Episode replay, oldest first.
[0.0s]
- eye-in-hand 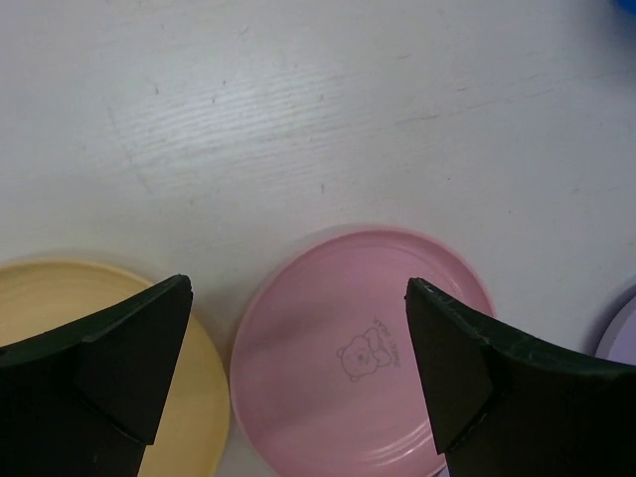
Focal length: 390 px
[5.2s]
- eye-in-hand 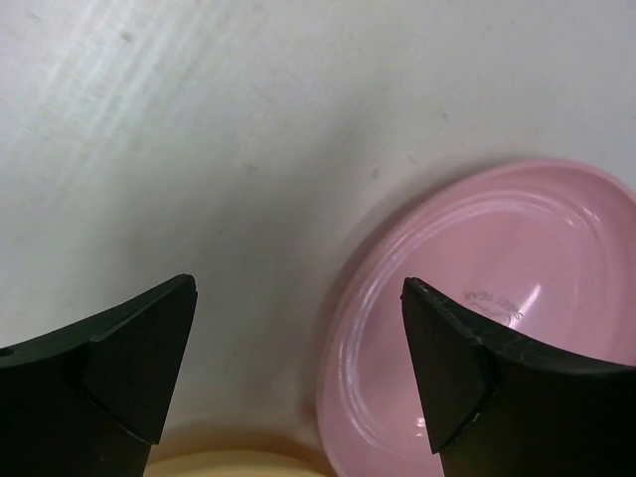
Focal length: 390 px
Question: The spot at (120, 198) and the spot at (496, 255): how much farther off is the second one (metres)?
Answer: About 0.055 m further away.

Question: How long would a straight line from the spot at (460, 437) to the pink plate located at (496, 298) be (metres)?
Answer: Around 0.135 m, point to point.

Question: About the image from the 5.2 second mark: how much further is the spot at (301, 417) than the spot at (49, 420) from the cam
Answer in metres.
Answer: The gap is 0.128 m.

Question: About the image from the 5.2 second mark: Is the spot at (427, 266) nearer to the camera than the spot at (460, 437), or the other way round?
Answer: Should be the spot at (460, 437).

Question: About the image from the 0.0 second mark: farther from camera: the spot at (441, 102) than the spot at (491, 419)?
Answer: yes

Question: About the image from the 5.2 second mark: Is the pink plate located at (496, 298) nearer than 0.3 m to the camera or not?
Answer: yes

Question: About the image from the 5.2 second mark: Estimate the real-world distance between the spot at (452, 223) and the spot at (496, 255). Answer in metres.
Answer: Straight line: 0.035 m.

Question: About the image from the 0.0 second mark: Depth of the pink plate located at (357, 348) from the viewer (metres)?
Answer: It's about 0.289 m away.

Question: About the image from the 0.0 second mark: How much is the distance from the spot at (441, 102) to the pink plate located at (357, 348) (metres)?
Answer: The distance is about 0.192 m.

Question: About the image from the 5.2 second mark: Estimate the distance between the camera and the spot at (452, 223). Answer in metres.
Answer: The camera is 0.185 m from the spot at (452, 223).

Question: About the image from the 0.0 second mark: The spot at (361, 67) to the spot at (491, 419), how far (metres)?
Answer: It comes to 0.249 m.

